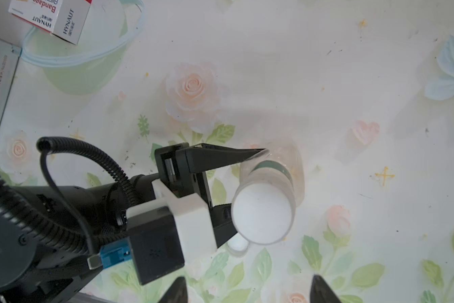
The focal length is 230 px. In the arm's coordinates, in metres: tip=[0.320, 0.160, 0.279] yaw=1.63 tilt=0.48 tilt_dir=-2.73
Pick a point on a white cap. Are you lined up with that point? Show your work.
White cap: pixel (262, 214)
Where the gripper would land: (262, 243)
Gap right in the picture: about 0.000 m
Gap up in the picture: about 0.017 m
Picture right, in the arm's axes = (cos(yaw), sin(yaw)) = (cos(1.63), sin(1.63)) = (-0.059, 0.998)
Picture up, in the arm's axes = (-sin(yaw), cos(yaw)) = (-0.998, -0.059)
Move = gap right * picture right + gap up * picture up = 0.000 * (-0.059, 0.998) + 0.017 * (-0.998, -0.059) = (-0.017, -0.001) m
Target = tip + move = (0.320, 0.160) + (-0.017, -0.001) = (0.303, 0.159) m
Distance to move = sqrt((-0.017)^2 + (-0.001)^2) = 0.017 m
Lined up (within 0.02 m)? 0.017 < 0.02, so yes
